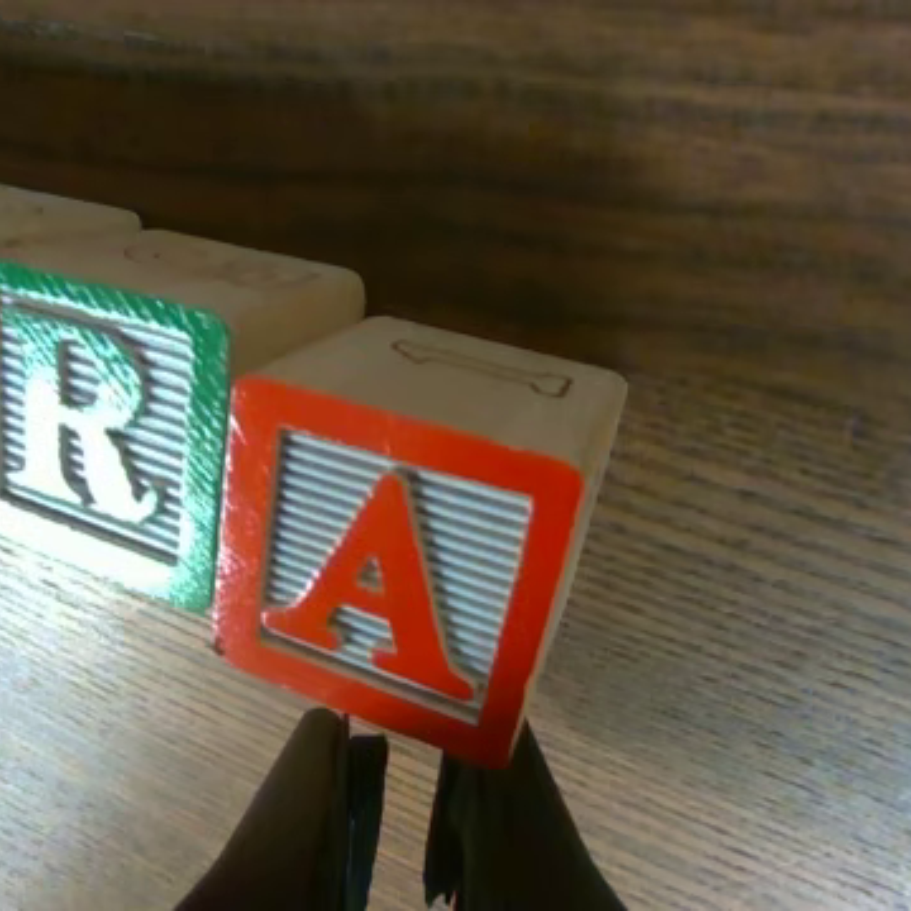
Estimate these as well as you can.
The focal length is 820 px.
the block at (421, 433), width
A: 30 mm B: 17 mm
A
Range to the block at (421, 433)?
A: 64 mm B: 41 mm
A
